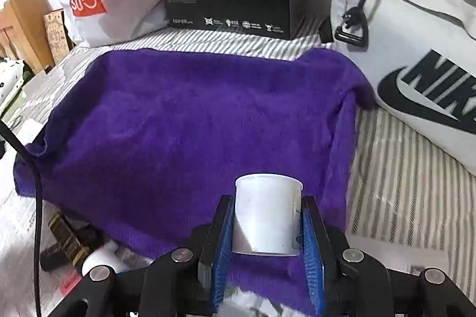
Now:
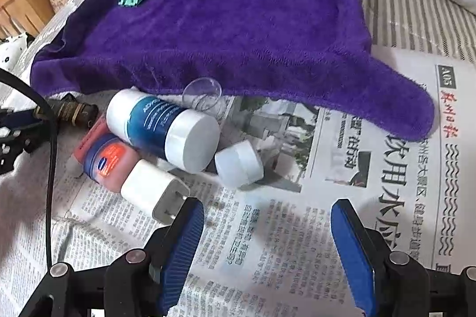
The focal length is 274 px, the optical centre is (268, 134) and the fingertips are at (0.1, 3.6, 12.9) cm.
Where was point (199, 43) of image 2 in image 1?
[178, 200]
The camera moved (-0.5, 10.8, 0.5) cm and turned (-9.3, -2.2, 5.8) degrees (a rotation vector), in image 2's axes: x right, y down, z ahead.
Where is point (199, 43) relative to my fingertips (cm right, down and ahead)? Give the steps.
In image 1: (178, 200)
Lens distortion: too large to triangulate
Depth ≈ 22.2 cm
Right of the camera ≈ -5.9 cm
Down from the camera ≈ -7.9 cm
Offset = (right, down, depth) - fingertips = (-5.9, -7.9, 22.2) - (0.1, 3.6, 12.9) = (-6.0, -11.5, 9.3) cm
Is that point where the fingertips would close? no
